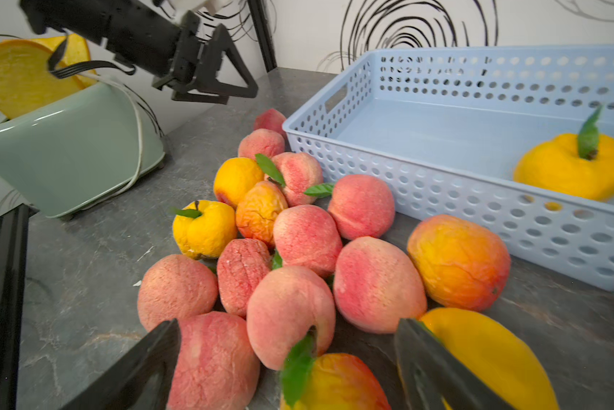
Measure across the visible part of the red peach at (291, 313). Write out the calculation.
Physical size ≈ 6.4 cm
Edge pixels: (247, 330), (333, 299)
Apparent size = sqrt((333 - 247)^2 + (330 - 299)^2) = 91 px
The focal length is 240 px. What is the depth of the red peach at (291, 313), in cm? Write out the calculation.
Depth = focal length * physical size / apparent size = 240 * 6.4 / 91 = 16.9 cm
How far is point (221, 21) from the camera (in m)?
0.675
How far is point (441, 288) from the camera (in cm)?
17.7
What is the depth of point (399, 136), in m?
0.372
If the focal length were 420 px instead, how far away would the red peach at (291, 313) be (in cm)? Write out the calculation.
Depth = focal length * physical size / apparent size = 420 * 6.4 / 91 = 29.5 cm
